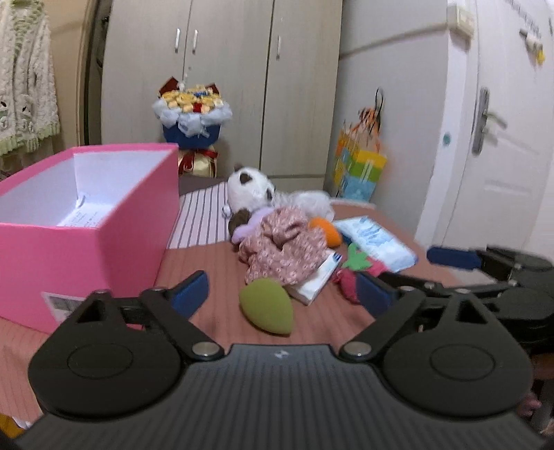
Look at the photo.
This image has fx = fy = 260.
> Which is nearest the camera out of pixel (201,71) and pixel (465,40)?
pixel (465,40)
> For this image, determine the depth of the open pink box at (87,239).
11.5 cm
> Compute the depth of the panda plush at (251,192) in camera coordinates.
37.4 cm
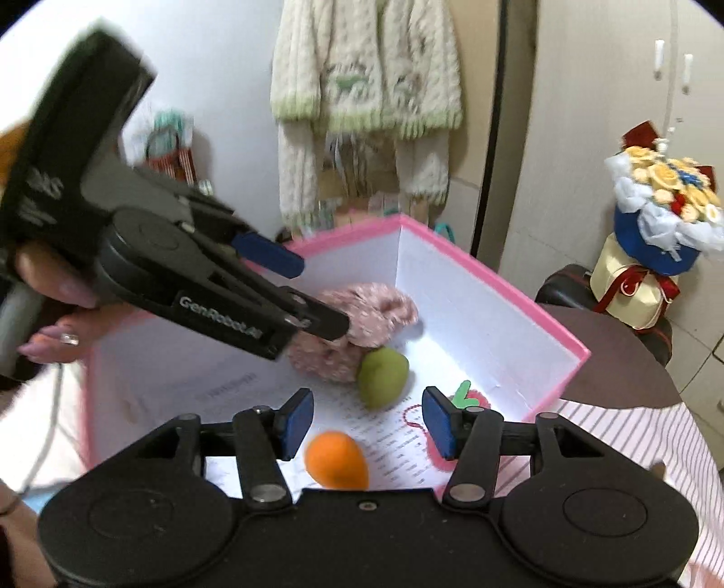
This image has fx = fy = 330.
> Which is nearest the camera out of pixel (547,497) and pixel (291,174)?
pixel (547,497)
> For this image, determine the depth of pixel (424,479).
23.1 cm
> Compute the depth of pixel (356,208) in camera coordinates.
112.7 cm
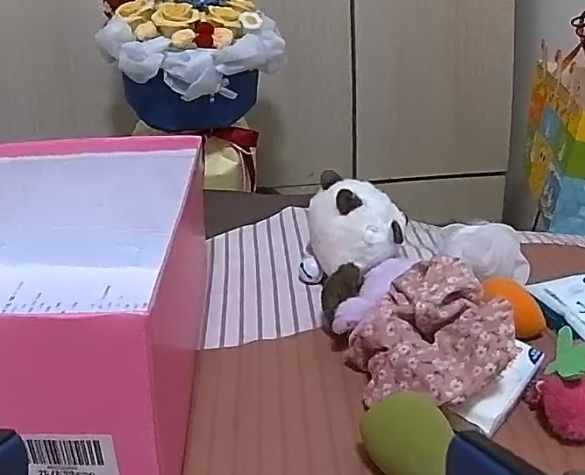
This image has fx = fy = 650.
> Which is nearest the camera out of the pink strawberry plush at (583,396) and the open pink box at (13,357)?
the open pink box
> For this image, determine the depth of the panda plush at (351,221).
47.0 cm
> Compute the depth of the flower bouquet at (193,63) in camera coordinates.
84.9 cm
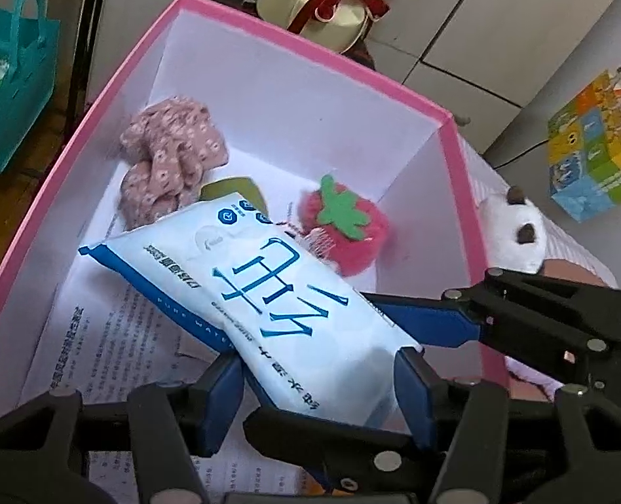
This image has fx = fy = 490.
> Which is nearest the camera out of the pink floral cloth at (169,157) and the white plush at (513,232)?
the pink floral cloth
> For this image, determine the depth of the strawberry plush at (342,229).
32.1 cm
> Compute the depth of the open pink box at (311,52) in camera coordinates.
30.0 cm
